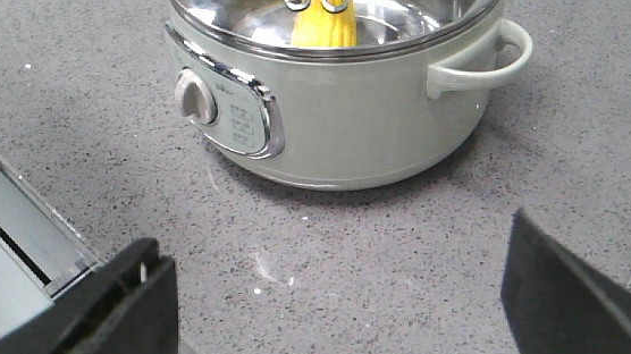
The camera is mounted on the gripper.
Question: Is the gripper to the left or right of the pot seen at (355, 107) in the image?
Answer: Left.

Question: To reach the corn seen at (318, 27), which vertical direction in the picture must the pot seen at (355, 107) travel?
Answer: Up.

Question: Moving forward 10 in, would the gripper's fingertips stop short of the pot seen at (355, 107)?
Answer: No.

